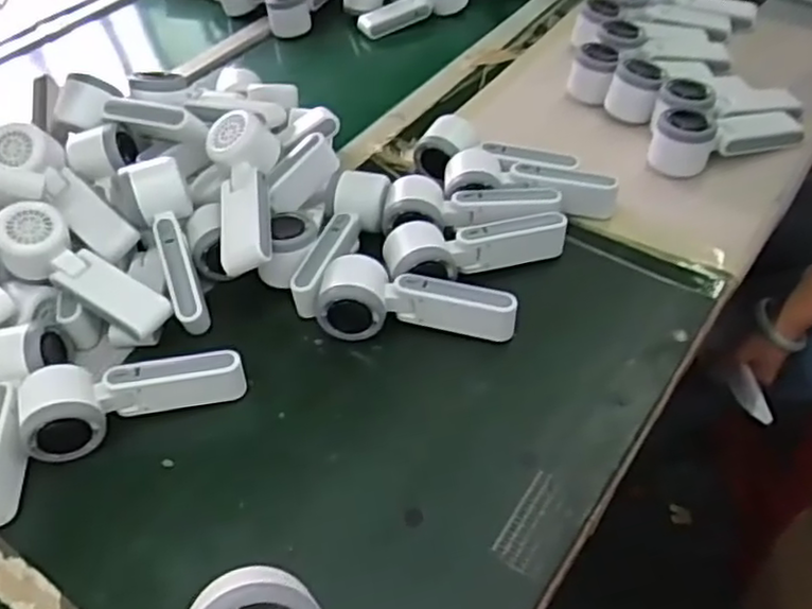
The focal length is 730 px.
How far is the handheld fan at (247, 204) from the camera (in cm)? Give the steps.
Endpoints: (235, 110), (256, 268)
Physical span ≈ 14.5 cm
Span in pixels = √((256 - 235)² + (268 - 110)²) = 159 px
Depth = focal length × physical span / span in pixels = 730 × 14.5 / 159 = 66.6 cm
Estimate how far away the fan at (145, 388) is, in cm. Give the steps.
Endpoints: (18, 414), (245, 394)
Physical span ≈ 18.0 cm
Span in pixels = √((245 - 18)² + (414 - 394)²) = 228 px
Depth = focal length × physical span / span in pixels = 730 × 18.0 / 228 = 57.6 cm
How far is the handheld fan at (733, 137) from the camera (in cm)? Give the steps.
Endpoints: (651, 134), (802, 140)
Physical span ≈ 15.4 cm
Span in pixels = √((802 - 651)² + (140 - 134)²) = 151 px
Depth = focal length × physical span / span in pixels = 730 × 15.4 / 151 = 74.5 cm
